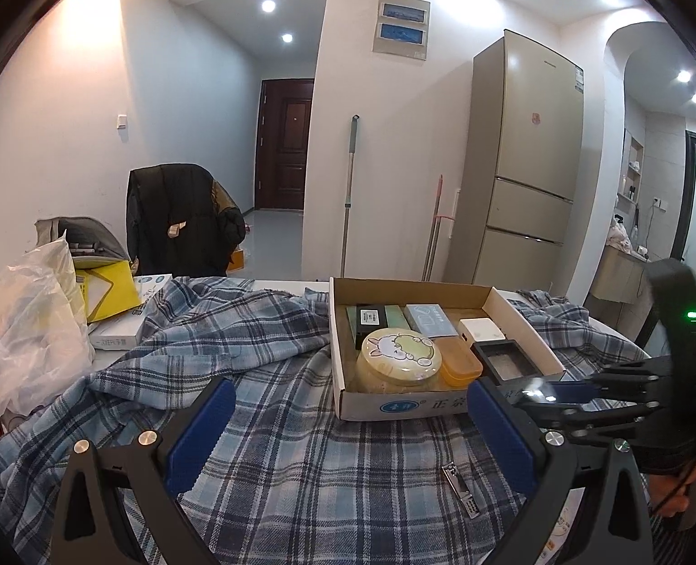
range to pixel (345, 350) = 0.28 m
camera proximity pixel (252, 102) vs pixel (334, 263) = Pixel (334, 263)
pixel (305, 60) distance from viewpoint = 3.16 m
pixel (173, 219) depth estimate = 1.15 m
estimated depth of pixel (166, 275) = 0.37 m
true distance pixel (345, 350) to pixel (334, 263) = 1.52 m
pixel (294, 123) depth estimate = 3.62 m
